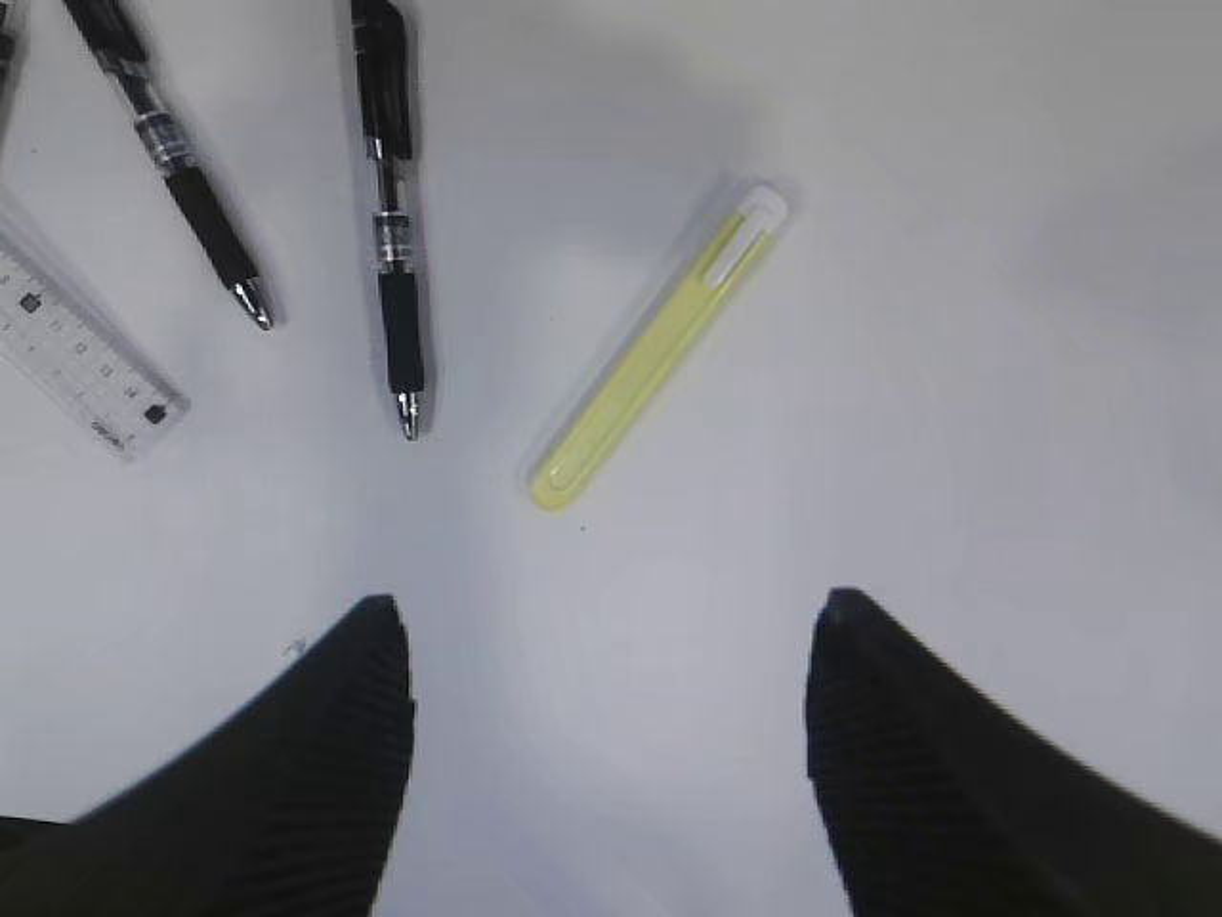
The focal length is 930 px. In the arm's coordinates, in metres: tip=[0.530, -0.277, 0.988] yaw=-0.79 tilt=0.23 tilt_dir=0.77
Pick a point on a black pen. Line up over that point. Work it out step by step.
Black pen: pixel (128, 67)
Going straight down, the gripper lands at: (593, 382)
Gap right in the image ≈ -0.143 m
Gap up in the image ≈ 0.098 m
Image right, in the arm's axes = (cos(yaw), sin(yaw)) = (cos(-0.79), sin(-0.79)) = (0.704, -0.710)
Image up, in the arm's axes = (-sin(yaw), cos(yaw)) = (0.710, 0.704)
Move = gap right × image right + gap up × image up = -0.143 × (0.704, -0.710) + 0.098 × (0.710, 0.704) = (-0.031, 0.171) m
New position = tip + move = (0.530, -0.277) + (-0.031, 0.171) = (0.499, -0.106) m
Distance to move = √((-0.031)² + 0.171²) = 0.174 m
Lined up before the move (within 0.02 m)? 0.174 ≥ 0.02, so no
